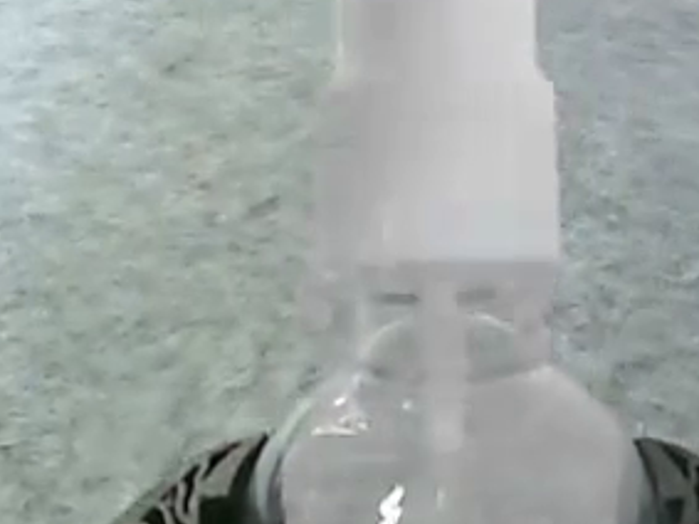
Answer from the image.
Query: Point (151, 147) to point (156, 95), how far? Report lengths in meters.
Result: 0.027 m
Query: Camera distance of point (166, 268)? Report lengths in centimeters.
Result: 31.4 cm
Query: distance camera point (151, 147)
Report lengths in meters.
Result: 0.354 m
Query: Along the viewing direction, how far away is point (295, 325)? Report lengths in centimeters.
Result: 29.5 cm
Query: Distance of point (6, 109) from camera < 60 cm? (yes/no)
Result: yes
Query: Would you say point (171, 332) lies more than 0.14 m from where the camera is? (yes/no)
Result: yes
